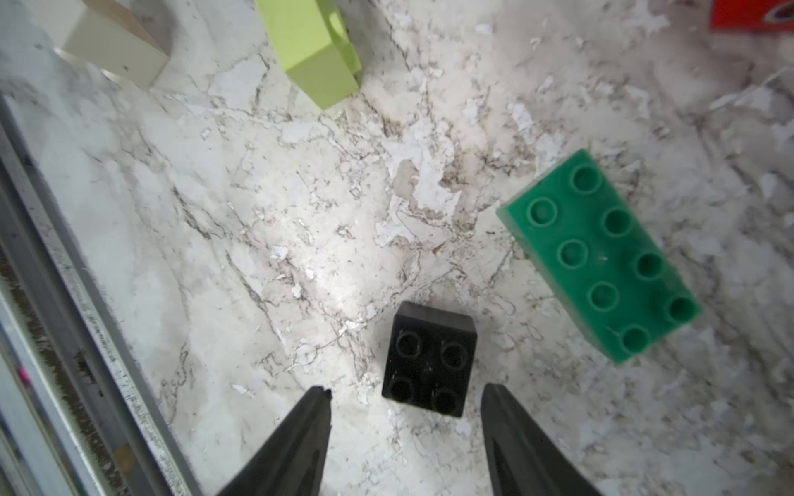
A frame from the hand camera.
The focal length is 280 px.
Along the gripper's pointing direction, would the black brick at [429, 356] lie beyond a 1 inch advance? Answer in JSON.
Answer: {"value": false}
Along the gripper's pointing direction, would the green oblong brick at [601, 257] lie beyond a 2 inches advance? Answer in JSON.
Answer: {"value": false}
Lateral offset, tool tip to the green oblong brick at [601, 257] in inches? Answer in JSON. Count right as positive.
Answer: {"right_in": 2.7}
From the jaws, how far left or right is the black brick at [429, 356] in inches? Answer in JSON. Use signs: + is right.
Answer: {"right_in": 0.4}
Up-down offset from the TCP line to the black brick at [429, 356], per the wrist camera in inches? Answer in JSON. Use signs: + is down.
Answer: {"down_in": -0.3}
